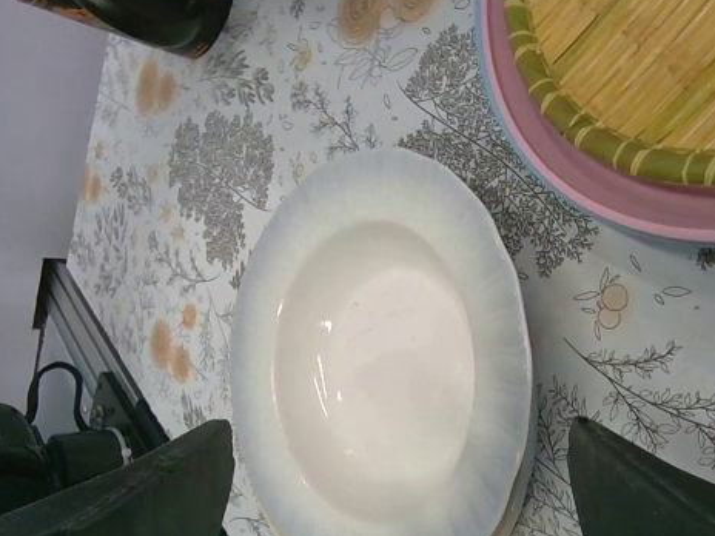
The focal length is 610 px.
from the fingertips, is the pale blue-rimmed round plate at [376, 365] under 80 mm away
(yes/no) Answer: no
